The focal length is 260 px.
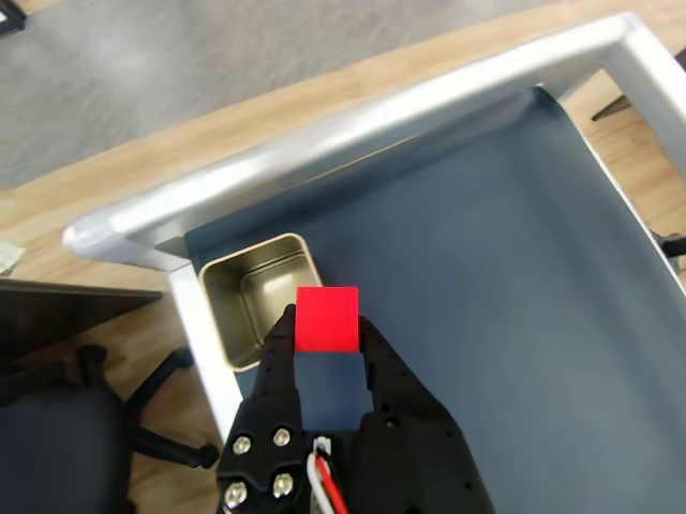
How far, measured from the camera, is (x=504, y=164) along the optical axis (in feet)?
0.935

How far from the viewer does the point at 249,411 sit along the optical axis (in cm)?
8.8

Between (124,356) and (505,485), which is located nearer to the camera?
(505,485)

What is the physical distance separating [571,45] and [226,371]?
1.256 feet

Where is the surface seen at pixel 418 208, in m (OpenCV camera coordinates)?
(0.087, -0.050, 0.274)

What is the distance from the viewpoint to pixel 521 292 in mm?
263

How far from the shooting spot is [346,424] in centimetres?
23.4

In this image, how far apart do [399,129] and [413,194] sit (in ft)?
0.338

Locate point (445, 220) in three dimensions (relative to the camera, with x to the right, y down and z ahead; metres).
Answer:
(0.114, -0.038, 0.273)

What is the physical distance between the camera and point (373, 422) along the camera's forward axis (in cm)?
8.2

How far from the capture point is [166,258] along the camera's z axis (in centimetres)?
21.6

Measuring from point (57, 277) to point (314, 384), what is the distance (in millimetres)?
1418

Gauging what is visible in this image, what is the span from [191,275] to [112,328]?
4.602ft

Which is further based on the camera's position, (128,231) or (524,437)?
(524,437)

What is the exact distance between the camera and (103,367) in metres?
1.229

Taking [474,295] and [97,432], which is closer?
[474,295]

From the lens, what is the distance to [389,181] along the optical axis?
0.277 meters
